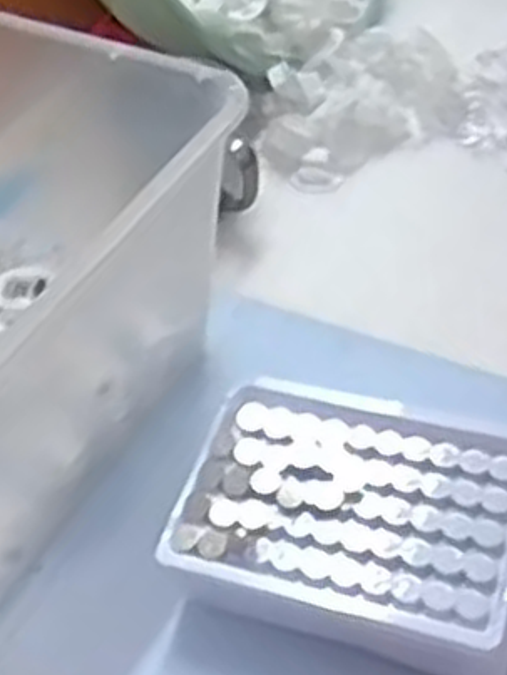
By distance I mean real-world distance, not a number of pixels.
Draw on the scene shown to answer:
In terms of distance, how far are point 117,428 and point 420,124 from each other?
346 mm

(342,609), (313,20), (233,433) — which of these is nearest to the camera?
(342,609)

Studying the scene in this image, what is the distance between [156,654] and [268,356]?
0.165 m

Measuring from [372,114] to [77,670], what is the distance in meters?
0.424

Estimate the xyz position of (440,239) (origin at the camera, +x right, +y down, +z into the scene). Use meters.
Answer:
(0.109, -0.057, 0.669)

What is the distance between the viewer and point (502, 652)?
15.89 inches

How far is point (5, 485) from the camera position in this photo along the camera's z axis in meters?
0.480

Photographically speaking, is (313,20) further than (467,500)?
Yes

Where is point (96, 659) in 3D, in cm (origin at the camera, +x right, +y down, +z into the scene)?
(-6.3, 12.8, 45.8)

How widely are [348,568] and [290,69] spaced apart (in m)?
0.403

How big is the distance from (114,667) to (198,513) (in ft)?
0.232

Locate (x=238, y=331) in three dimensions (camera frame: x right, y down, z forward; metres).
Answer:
(-0.008, -0.003, 0.565)

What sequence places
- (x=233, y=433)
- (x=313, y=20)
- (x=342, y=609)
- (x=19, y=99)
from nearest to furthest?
1. (x=342, y=609)
2. (x=233, y=433)
3. (x=19, y=99)
4. (x=313, y=20)

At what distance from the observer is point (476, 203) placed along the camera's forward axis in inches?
27.15

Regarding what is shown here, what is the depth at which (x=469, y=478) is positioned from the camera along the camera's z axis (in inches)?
17.68

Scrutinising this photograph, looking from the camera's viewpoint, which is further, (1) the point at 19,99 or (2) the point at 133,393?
(1) the point at 19,99

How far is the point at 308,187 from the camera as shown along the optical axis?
719 millimetres

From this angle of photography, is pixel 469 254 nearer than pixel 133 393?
No

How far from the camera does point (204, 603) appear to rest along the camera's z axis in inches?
17.84

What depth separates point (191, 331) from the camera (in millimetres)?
536

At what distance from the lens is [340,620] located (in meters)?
0.417

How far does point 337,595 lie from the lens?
42.0 cm

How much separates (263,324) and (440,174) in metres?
0.207
